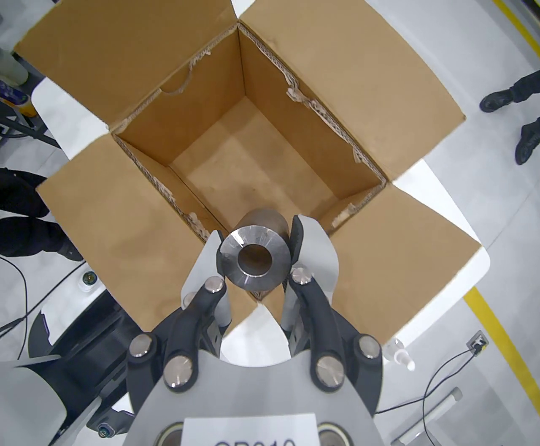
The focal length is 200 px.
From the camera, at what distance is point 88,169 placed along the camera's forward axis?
25.3 centimetres

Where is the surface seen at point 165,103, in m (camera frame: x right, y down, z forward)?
(-0.149, -0.177, 0.300)

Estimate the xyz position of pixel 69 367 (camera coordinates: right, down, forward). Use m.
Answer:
(-0.611, 0.458, 0.592)

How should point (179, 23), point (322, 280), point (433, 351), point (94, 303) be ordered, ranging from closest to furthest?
point (322, 280) → point (179, 23) → point (94, 303) → point (433, 351)

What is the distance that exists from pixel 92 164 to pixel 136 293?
17.5cm

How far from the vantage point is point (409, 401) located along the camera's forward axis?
3.070 ft

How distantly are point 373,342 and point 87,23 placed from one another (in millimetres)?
327

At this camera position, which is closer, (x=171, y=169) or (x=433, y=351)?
(x=171, y=169)

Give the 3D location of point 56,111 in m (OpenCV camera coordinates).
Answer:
(-0.474, -0.251, 0.428)

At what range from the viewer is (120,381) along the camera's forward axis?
0.663 metres

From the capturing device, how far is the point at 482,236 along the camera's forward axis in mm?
1062

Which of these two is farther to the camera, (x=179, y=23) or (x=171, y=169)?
(x=171, y=169)

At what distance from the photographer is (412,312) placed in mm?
214

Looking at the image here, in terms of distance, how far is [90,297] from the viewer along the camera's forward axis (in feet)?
2.108

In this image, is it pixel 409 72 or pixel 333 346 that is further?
pixel 409 72

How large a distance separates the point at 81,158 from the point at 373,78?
15.52 inches

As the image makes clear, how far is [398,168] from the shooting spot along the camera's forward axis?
0.264 metres

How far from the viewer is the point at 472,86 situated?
3.646 feet

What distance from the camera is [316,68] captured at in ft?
0.860

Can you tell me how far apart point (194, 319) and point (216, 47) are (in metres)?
0.359

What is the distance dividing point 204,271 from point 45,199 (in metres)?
0.301

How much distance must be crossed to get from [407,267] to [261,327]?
306 mm

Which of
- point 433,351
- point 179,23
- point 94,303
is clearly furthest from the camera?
point 433,351
